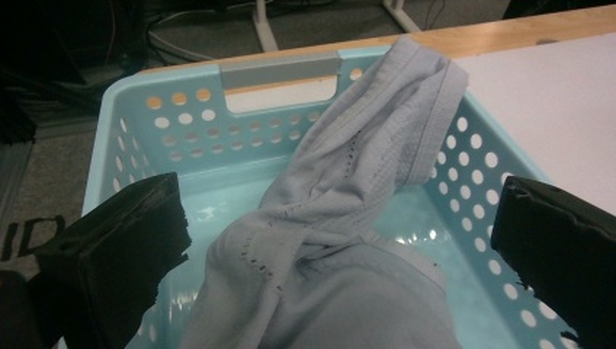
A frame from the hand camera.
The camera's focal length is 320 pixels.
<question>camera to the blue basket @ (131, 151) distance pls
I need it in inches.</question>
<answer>about 7.4 inches</answer>
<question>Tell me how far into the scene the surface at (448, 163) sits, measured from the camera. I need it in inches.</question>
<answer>about 8.5 inches</answer>
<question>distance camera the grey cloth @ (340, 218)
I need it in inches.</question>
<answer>about 6.7 inches</answer>
